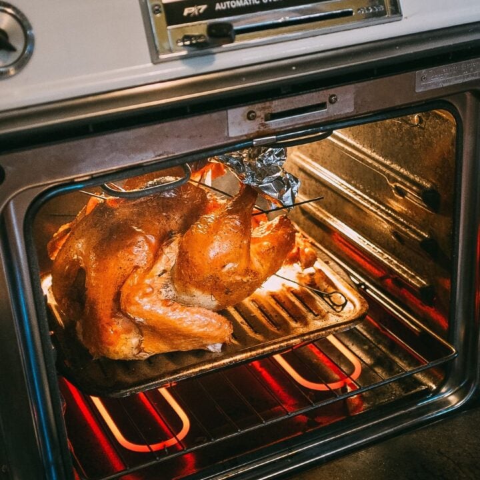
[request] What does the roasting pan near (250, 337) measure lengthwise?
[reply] ~0.41 m.
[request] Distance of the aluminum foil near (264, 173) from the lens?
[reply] ~1.35 m.
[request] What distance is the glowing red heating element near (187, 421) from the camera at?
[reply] ~1.44 m.
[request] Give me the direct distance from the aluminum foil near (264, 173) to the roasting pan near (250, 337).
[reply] ~0.23 m.
